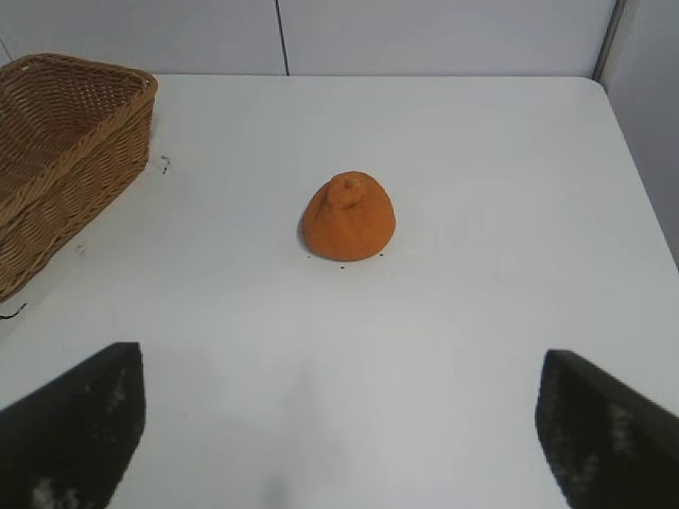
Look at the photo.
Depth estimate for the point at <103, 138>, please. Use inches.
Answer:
The depth is 18.6 inches.
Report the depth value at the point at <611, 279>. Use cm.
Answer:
Around 45.0 centimeters.
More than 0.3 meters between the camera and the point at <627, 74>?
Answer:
Yes.
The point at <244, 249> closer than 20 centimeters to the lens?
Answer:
No.
